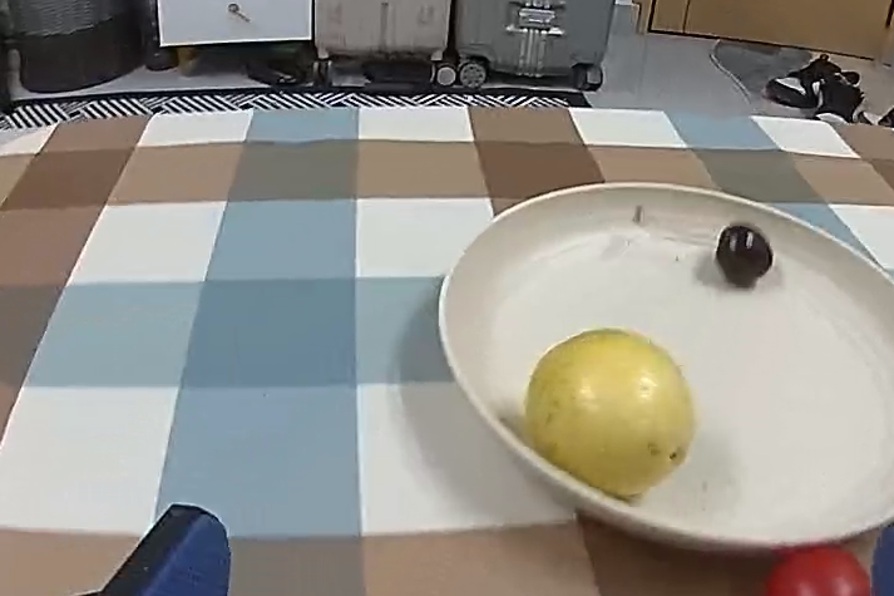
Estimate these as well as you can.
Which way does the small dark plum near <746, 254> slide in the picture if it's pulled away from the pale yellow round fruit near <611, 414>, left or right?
right

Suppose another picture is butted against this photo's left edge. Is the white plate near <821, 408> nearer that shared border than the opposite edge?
no

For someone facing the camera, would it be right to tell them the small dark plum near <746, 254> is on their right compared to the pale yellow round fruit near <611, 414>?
no

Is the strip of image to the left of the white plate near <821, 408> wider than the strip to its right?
yes

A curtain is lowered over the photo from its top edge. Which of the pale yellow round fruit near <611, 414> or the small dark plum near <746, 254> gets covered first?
the small dark plum

